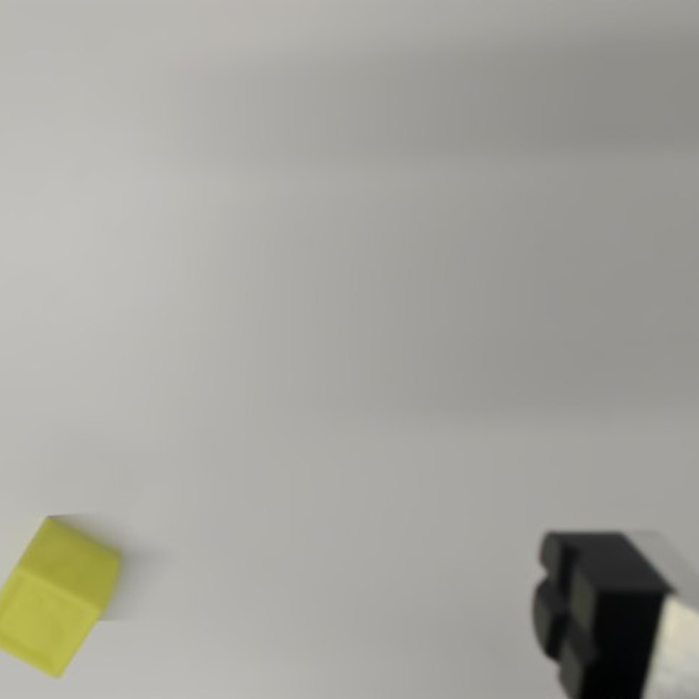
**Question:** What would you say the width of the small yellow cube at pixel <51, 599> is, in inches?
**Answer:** 2 inches

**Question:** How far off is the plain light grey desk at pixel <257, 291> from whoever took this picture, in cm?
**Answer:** 42 centimetres

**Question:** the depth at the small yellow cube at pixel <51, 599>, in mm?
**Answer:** 412 millimetres

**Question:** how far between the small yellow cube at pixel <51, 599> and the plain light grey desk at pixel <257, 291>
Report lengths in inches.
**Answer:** 8 inches

